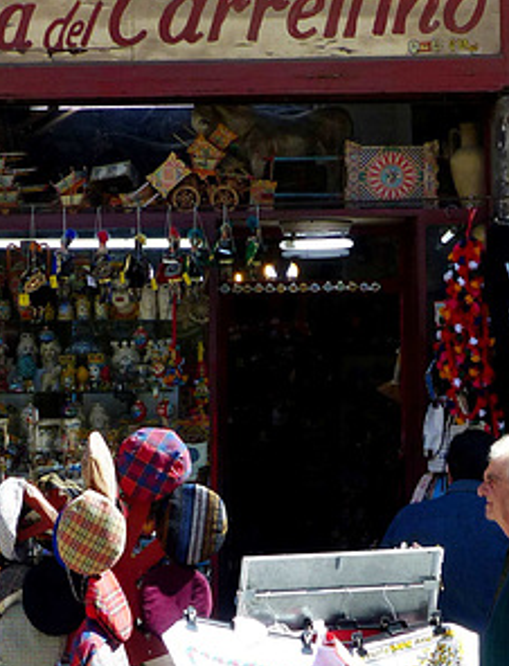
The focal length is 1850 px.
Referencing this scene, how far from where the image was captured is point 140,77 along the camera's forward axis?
9.32 m

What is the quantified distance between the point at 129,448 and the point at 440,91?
3.40 metres

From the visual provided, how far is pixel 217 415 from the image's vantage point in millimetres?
9478

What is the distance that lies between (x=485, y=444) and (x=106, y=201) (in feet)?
9.19

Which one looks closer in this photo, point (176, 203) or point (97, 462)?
point (97, 462)

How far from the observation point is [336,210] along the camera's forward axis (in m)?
9.45

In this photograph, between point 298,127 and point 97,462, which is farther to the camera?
point 298,127

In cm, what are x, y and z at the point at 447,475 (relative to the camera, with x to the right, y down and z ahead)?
(93, 69, 896)

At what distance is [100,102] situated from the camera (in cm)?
948

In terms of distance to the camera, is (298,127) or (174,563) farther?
(298,127)

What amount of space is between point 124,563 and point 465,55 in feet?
12.4

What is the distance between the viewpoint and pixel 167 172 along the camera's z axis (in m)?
9.47

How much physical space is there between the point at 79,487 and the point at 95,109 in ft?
9.66

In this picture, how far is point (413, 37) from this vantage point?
9.33 metres

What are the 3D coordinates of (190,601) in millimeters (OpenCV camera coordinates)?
(-233, 978, 6698)

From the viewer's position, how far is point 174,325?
9.53 metres

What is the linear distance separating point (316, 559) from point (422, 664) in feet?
1.62

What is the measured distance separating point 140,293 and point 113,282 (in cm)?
16

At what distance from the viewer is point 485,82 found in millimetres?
9310

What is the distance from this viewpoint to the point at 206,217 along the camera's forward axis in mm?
9412

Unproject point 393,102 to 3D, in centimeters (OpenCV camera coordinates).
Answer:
(70, -116, 952)
